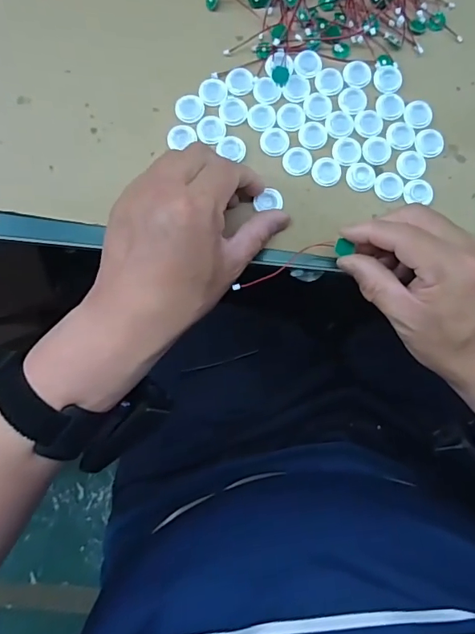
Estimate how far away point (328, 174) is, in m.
0.355
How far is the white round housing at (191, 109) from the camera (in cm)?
36.1
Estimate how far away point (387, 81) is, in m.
0.365
